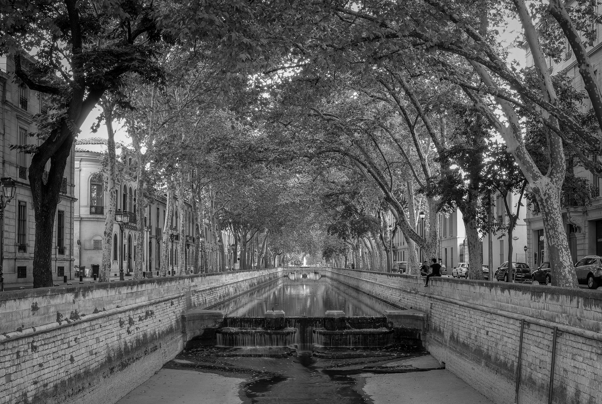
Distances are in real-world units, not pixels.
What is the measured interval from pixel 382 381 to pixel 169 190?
63.2 ft

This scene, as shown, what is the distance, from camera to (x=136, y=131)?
24.1m

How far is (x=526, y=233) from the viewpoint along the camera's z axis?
5078 centimetres

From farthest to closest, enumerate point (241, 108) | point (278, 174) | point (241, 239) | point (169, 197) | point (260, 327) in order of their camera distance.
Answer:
1. point (241, 239)
2. point (278, 174)
3. point (169, 197)
4. point (260, 327)
5. point (241, 108)

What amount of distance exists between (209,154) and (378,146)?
9395mm

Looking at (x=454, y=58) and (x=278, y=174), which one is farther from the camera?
(x=278, y=174)

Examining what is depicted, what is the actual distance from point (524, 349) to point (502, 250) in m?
41.3

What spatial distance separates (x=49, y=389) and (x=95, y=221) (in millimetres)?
36262

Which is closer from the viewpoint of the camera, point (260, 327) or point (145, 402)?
point (145, 402)

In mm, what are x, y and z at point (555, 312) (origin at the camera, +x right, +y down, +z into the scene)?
(4685, 2040, 10672)

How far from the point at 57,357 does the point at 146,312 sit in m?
6.25

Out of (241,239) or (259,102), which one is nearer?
(259,102)

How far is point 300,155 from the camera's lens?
26.9 metres

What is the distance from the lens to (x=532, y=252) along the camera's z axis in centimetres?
4466

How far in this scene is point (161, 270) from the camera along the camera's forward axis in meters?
29.9

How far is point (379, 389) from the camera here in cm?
1512

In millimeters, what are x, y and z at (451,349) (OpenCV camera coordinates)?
(4517, 4411, 17391)

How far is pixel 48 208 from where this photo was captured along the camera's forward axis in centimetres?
1257

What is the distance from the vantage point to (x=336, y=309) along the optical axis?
3447 cm

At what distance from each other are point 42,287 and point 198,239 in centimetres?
2477

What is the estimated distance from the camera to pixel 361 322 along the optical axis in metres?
23.4

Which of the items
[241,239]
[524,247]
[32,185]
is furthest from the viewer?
[241,239]

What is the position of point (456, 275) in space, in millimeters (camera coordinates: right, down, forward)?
(12670, 5985, 47250)
